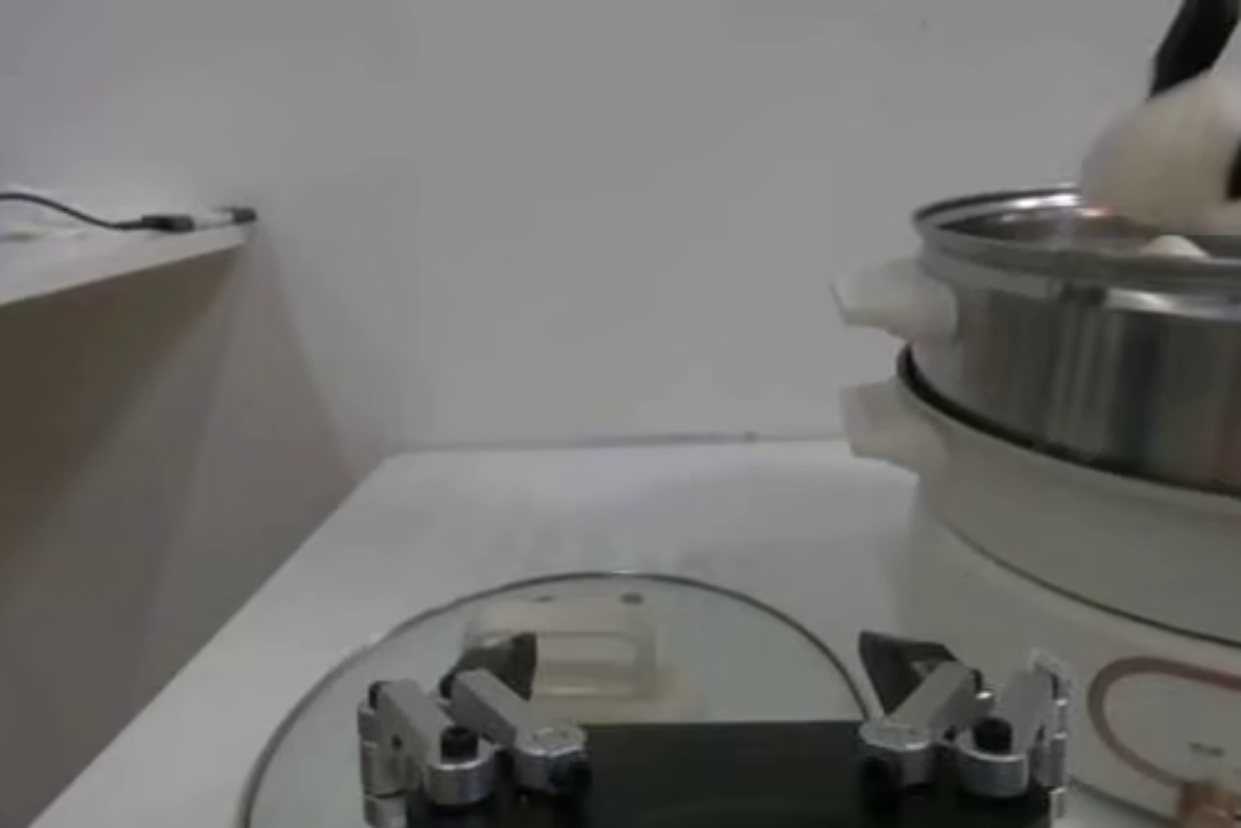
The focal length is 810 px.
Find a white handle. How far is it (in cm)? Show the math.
Position in the image: (892, 300)
Endpoints: (835, 300), (955, 300)
Size in the image = 955 - 835 = 120 px
True size ≈ 4.9 cm
Depth = focal length * true size / size in the image = 810 * 4.9 / 120 = 33.1 cm
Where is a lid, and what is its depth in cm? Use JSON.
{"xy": [676, 674], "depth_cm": 37.3}
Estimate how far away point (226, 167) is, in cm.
65.1
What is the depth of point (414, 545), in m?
0.572
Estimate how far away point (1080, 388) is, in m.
0.276
